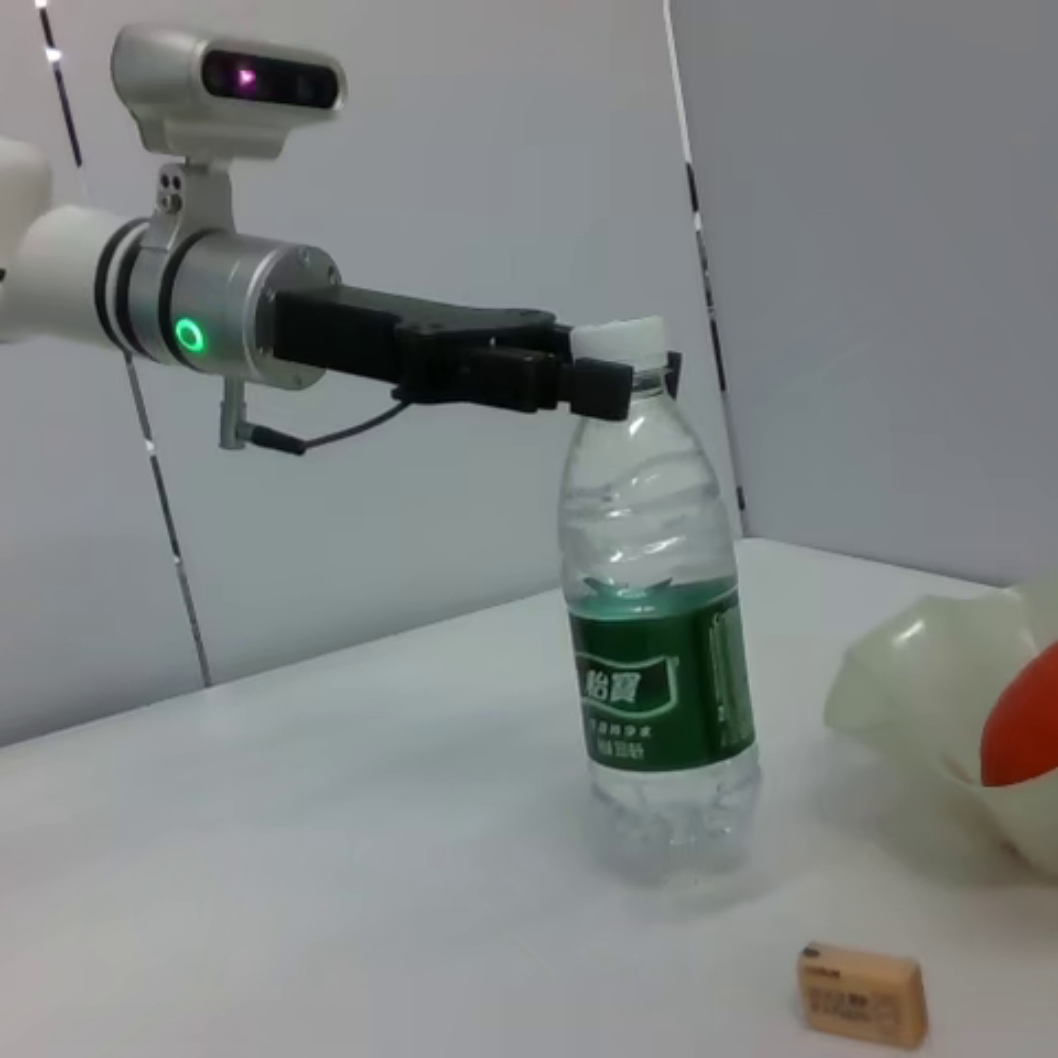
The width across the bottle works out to six centimetres.
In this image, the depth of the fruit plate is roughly fifty-three centimetres.
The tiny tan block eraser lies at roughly thirty-seven centimetres from the camera.
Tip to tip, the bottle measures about twenty-one centimetres.
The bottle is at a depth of forty-five centimetres.
